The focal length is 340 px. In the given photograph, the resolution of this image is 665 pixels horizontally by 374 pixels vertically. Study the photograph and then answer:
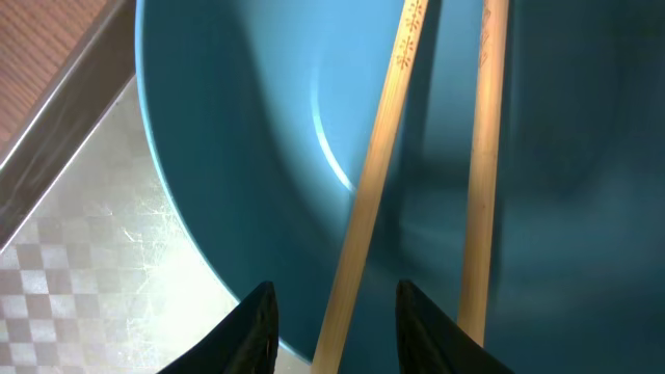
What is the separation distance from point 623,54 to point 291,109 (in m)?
0.12

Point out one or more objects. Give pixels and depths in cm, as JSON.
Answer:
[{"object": "dark-blue plate", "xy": [240, 125], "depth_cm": 11.9}, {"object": "wooden chopsticks", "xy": [369, 209], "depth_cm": 9.9}]

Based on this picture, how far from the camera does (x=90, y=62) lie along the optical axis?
0.13m

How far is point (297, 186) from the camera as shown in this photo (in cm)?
13.3

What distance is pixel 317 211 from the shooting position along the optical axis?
135 millimetres

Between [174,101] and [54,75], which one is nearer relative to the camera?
[174,101]

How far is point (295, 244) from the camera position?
0.412ft

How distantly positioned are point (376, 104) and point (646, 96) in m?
0.10

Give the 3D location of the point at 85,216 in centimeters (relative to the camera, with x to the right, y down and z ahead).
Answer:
(-11.1, 1.4, 15.2)

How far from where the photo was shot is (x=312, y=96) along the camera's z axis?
0.440 ft

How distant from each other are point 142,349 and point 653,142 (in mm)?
230

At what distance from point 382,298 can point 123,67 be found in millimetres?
141

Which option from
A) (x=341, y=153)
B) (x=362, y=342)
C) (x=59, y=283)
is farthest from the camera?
(x=59, y=283)

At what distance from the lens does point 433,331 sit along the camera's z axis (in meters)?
0.07

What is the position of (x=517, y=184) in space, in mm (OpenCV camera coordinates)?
(75, 0, 134)

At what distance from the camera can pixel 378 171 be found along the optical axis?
10.1cm

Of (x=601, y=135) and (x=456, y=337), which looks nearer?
(x=456, y=337)

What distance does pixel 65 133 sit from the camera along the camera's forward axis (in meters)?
0.14
